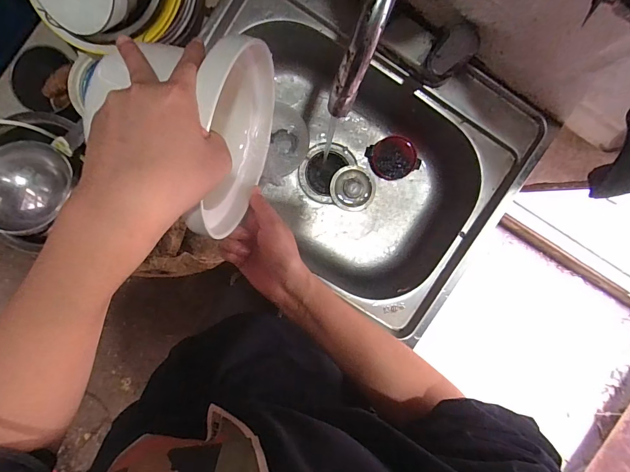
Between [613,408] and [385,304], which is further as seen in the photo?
[613,408]

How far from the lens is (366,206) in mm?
727

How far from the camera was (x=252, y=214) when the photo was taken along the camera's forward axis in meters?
0.42

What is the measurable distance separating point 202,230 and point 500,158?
473mm

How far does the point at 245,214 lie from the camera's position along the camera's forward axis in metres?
0.42

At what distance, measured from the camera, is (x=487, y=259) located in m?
1.39

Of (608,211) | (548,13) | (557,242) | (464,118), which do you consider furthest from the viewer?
(608,211)

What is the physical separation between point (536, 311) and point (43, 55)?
5.329 ft

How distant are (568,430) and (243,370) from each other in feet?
5.02

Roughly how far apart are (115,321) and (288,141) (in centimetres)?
109.4

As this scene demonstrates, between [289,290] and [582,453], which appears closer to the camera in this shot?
[289,290]

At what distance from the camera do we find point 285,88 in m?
0.69

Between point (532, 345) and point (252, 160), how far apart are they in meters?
1.45

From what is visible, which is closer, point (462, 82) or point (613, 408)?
point (462, 82)

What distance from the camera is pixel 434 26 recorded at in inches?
20.38

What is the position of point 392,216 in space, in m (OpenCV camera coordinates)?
(0.150, -0.037, 0.723)

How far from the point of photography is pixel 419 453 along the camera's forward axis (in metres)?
0.27

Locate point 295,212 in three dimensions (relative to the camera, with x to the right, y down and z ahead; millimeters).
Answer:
(-38, -44, 713)

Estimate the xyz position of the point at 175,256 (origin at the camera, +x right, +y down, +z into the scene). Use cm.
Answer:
(-26.7, 3.8, 71.8)

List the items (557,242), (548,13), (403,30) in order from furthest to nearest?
(557,242)
(403,30)
(548,13)

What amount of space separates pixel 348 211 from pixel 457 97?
272mm

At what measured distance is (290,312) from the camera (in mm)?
411

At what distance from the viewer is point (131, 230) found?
0.22 metres
